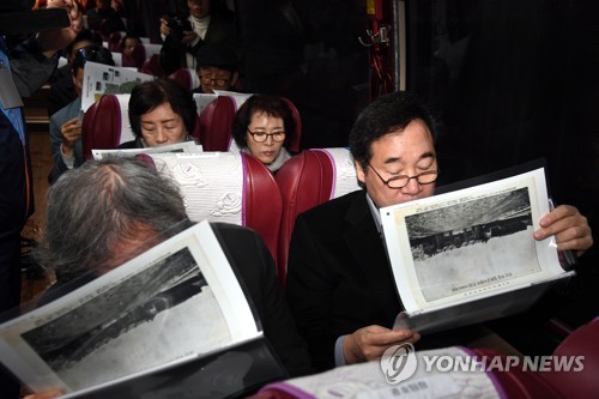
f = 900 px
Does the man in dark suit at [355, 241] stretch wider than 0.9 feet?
yes

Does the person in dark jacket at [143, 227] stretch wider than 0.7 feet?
yes

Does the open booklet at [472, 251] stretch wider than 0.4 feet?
yes

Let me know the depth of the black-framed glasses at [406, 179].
around 6.1 feet

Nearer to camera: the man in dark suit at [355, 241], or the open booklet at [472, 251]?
the open booklet

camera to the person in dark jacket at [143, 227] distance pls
around 5.0 feet

